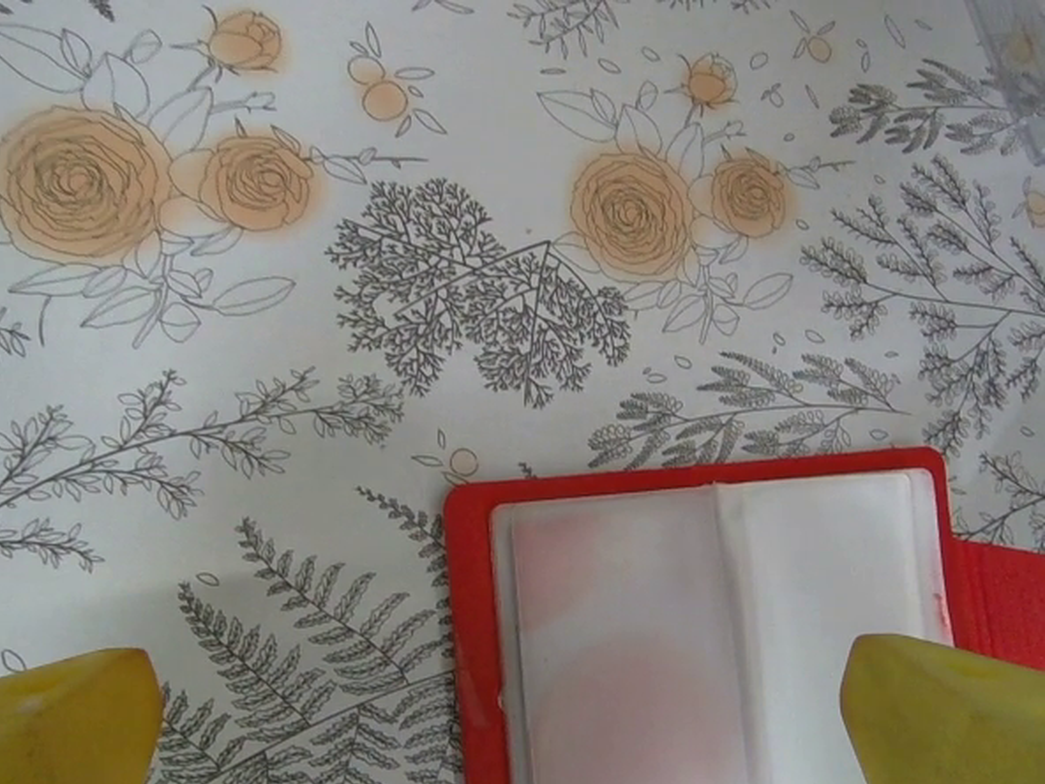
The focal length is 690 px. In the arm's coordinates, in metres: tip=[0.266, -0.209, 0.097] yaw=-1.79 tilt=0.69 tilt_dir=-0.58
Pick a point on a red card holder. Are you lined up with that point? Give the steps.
Red card holder: at (996, 583)
Going straight down, the gripper lands at: (406, 621)
Gap right in the picture: about 0.178 m
Gap up in the picture: about 0.005 m
Picture right, in the arm's axes = (cos(yaw), sin(yaw)) = (cos(-1.79), sin(-1.79)) = (-0.217, -0.976)
Picture up, in the arm's axes = (-sin(yaw), cos(yaw)) = (0.976, -0.217)
Move = gap right * picture right + gap up * picture up = 0.178 * (-0.217, -0.976) + 0.005 * (0.976, -0.217) = (-0.034, -0.175) m
New position = tip + move = (0.266, -0.209) + (-0.034, -0.175) = (0.232, -0.384) m
Distance to move = sqrt((-0.034)^2 + (-0.175)^2) = 0.178 m
Lined up (within 0.02 m)? 0.178 >= 0.02, so no
